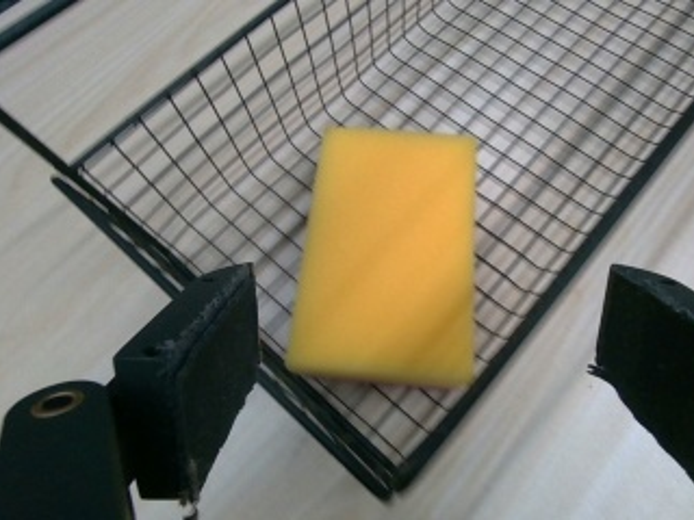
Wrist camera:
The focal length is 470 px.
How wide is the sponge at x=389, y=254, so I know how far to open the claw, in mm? 66 mm
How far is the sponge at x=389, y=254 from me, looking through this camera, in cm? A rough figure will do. 18 cm from the camera.
